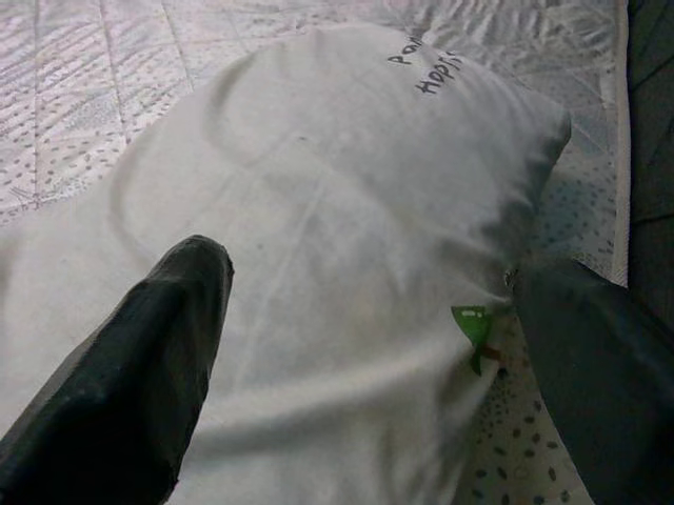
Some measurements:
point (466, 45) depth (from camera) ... 689 mm
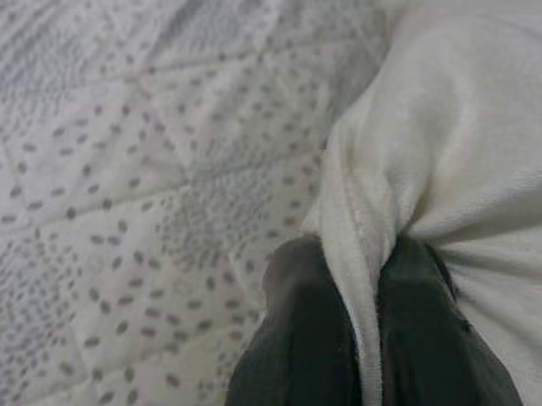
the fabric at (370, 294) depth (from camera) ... 68 mm
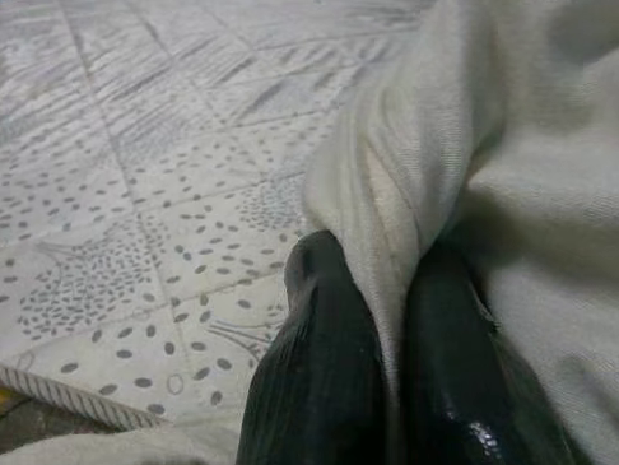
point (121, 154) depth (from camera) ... 446 mm
